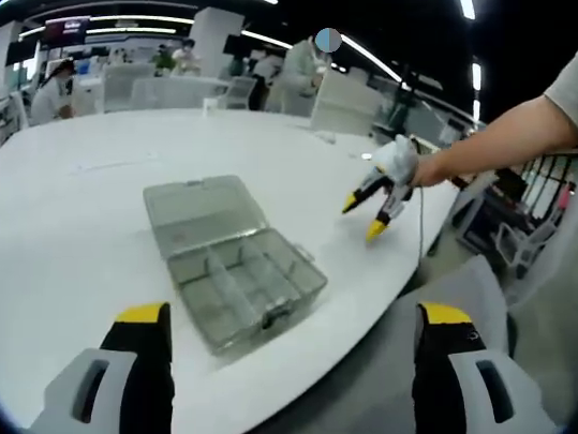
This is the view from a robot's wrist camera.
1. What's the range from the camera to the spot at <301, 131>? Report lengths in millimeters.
Approximately 1148 mm
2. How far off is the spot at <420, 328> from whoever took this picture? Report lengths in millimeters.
Approximately 75 mm
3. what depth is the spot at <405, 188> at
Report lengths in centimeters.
Approximately 38.7 cm
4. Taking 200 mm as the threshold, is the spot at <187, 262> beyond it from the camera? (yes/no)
Yes
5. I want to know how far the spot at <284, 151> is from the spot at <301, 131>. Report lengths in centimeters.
Approximately 43.3 cm
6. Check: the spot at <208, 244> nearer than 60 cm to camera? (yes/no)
Yes
